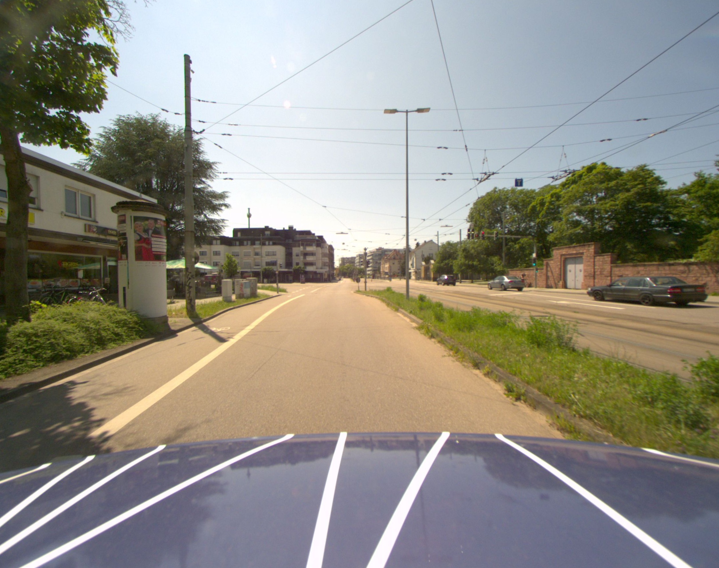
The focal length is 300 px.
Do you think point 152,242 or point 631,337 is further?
point 152,242

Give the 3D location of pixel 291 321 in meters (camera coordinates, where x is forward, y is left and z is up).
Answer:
(11.93, 2.75, -1.50)

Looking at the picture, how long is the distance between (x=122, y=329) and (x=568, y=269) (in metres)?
33.1

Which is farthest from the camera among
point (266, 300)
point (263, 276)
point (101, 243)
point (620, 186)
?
point (263, 276)

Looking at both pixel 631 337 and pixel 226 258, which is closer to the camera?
pixel 631 337

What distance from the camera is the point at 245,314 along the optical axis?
1473 centimetres

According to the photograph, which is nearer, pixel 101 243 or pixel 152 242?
pixel 152 242

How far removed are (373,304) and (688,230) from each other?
32.0 m

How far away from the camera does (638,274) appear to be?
21818 mm

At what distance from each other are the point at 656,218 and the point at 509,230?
13.9 meters

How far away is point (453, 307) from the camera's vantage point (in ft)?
52.5

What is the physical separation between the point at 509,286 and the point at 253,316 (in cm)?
2319

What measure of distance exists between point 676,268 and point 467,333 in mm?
20643

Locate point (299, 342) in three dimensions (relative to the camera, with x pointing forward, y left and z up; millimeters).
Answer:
(8010, 1620, -1549)

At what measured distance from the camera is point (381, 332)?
9080mm

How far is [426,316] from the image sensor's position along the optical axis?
10689 mm

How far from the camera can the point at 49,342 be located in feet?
18.2

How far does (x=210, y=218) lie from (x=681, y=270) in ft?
136

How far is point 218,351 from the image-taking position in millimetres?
7237

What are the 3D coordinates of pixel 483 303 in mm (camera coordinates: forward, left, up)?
(18315, -7234, -1156)

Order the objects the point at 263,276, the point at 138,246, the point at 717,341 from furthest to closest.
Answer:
1. the point at 263,276
2. the point at 138,246
3. the point at 717,341

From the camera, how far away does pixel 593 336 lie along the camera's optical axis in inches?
335

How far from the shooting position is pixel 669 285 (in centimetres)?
1427
